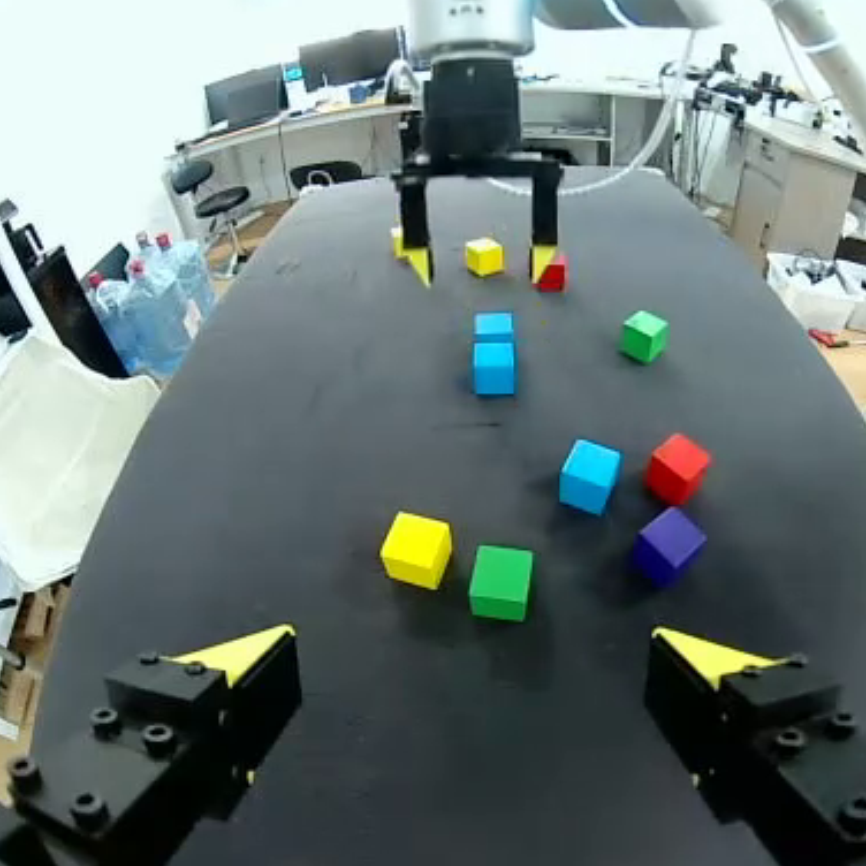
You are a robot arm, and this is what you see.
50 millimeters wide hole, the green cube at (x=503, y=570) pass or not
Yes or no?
yes
